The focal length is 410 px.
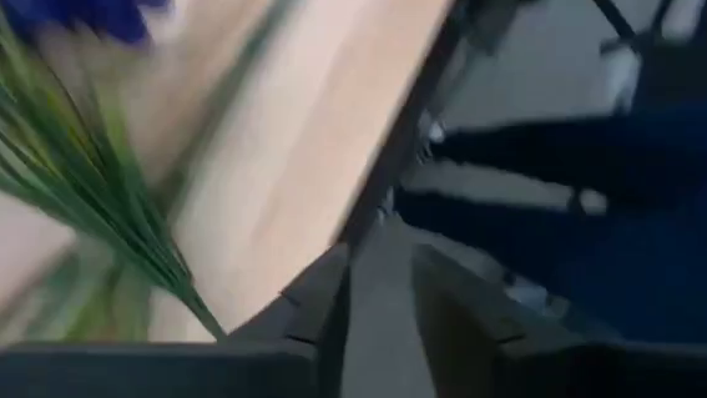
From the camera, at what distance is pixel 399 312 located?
149.2cm

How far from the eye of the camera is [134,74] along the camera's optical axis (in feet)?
0.621

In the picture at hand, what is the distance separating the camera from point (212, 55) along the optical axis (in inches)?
8.05

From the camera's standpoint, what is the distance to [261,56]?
217mm

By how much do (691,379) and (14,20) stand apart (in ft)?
0.757

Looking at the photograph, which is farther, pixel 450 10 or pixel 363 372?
pixel 363 372

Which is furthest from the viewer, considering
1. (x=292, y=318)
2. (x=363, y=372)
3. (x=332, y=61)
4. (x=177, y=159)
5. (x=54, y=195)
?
(x=363, y=372)

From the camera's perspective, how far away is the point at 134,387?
0.035 meters

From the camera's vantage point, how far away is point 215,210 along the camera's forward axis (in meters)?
0.224

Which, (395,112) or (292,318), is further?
(395,112)

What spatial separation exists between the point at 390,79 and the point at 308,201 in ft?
0.310

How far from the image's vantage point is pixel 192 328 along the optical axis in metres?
0.232

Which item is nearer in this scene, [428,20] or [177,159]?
[177,159]

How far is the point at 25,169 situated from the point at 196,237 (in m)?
0.082

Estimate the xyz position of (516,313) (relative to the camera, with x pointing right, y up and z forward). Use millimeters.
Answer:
(28, -20, 69)

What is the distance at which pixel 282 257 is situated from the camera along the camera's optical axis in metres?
0.251

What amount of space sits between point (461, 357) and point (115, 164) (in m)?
0.185

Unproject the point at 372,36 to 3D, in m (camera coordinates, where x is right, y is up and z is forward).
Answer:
(0.011, 0.099, 0.246)

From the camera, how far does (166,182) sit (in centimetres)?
20.8

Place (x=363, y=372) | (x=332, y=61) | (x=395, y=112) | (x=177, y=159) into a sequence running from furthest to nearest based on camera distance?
(x=363, y=372) > (x=395, y=112) > (x=332, y=61) > (x=177, y=159)

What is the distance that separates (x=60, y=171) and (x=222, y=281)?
0.327ft

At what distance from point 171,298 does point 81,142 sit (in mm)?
93

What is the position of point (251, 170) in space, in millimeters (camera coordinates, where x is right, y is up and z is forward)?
(-58, 16, 229)
